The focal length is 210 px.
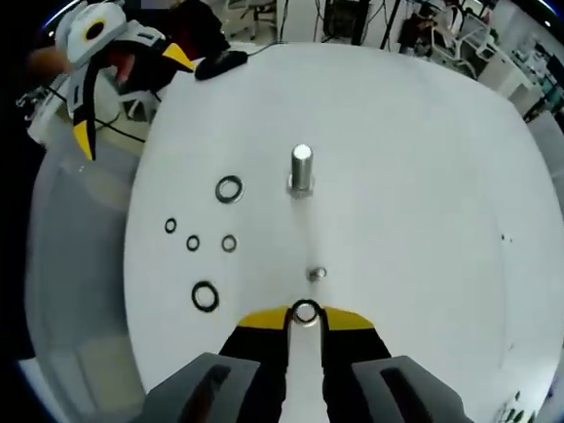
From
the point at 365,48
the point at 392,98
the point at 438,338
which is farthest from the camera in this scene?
the point at 365,48

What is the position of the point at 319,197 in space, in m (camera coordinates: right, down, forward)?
(0.041, -0.016, 0.226)

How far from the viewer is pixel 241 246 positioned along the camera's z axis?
8.45 inches

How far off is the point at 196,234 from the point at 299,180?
13.0 centimetres

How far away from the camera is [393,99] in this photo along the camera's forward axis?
0.909 ft

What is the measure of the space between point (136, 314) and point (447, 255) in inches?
15.83

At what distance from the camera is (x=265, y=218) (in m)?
0.22

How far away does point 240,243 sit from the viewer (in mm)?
215

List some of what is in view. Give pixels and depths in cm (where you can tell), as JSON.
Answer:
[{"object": "small bolt", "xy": [317, 274], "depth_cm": 19.8}, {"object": "large bolt", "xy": [300, 169], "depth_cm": 18.2}, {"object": "washer", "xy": [295, 313]}]

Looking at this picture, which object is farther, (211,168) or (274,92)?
(274,92)

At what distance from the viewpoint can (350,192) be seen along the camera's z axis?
226mm

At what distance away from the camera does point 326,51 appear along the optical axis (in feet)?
1.09

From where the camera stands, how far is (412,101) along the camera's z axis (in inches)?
10.88

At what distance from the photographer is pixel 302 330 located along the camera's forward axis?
0.18 m

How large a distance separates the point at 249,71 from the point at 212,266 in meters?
0.33

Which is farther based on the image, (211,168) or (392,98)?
(392,98)

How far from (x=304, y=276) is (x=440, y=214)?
7.55 inches

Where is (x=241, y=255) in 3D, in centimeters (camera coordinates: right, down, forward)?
(-4.3, 4.6, 21.1)
